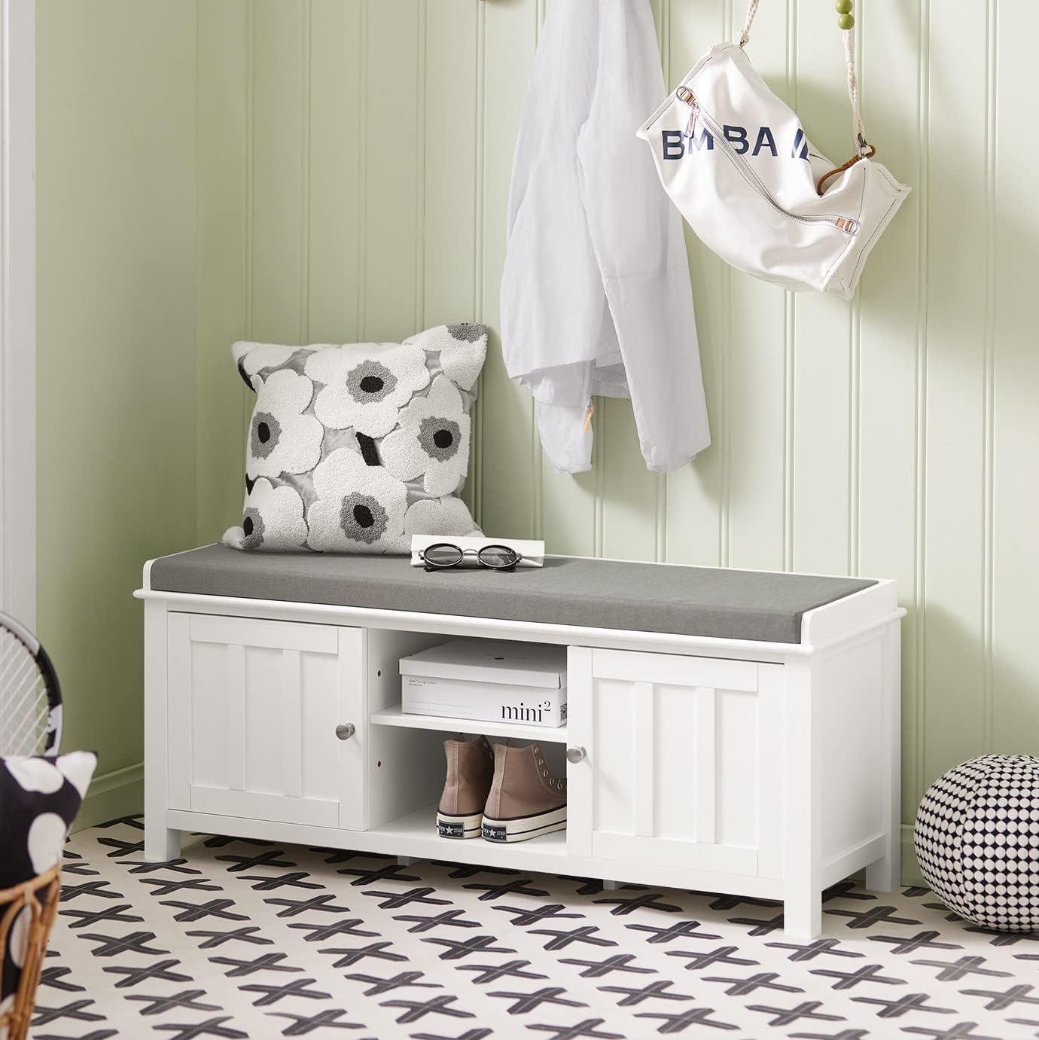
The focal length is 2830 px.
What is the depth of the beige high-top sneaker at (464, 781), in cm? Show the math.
Opposite edges: (471, 737), (459, 839)
True size across the view ~ 18.2 cm
Apparent size = sqrt((471 - 459)**2 + (839 - 737)**2) = 103 px
Distance = focal length * true size / apparent size = 2830 * 18.2 / 103 = 500.1 cm
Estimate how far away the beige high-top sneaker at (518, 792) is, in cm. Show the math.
Opposite edges: (521, 742), (521, 842)
True size across the view ~ 17.6 cm
Apparent size = 842 - 742 = 100 px
Distance = focal length * true size / apparent size = 2830 * 17.6 / 100 = 498.1 cm
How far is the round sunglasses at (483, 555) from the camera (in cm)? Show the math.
Opposite edges: (419, 556), (522, 556)
True size across the view ~ 18.9 cm
Apparent size = 522 - 419 = 103 px
Distance = focal length * true size / apparent size = 2830 * 18.9 / 103 = 519.3 cm
